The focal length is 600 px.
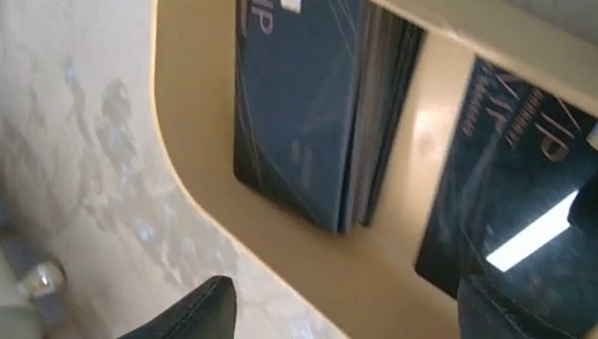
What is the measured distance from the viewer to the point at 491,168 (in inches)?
6.63

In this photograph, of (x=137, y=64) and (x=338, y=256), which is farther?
(x=137, y=64)

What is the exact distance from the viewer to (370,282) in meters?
0.200

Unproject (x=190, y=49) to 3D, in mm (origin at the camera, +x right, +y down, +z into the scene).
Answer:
(-37, -41, 216)

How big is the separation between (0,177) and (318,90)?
1.401 feet

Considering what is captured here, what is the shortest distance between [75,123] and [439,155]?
0.896ft

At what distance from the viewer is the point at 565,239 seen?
6.17 inches

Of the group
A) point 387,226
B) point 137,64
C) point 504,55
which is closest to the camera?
point 504,55

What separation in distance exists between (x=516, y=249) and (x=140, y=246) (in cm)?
26.1

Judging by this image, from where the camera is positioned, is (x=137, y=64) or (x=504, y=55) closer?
(x=504, y=55)

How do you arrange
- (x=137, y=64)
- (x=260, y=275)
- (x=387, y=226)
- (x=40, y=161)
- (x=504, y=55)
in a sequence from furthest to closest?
(x=40, y=161) → (x=137, y=64) → (x=260, y=275) → (x=387, y=226) → (x=504, y=55)

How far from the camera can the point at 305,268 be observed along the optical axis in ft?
0.656

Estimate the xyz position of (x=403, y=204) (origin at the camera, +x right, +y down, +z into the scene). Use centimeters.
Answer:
(3.5, 1.2, 19.9)

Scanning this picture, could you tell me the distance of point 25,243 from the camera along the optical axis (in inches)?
21.36

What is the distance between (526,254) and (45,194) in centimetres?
39.2

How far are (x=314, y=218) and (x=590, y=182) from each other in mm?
93

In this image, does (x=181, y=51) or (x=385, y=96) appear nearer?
(x=385, y=96)

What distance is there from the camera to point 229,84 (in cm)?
22.8

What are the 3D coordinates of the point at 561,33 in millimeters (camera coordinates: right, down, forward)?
(63, -33, 141)

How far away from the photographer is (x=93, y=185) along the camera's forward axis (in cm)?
39.4

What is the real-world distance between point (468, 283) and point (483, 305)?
0.67 inches

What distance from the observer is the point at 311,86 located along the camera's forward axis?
0.631ft

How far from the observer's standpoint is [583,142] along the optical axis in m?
0.146
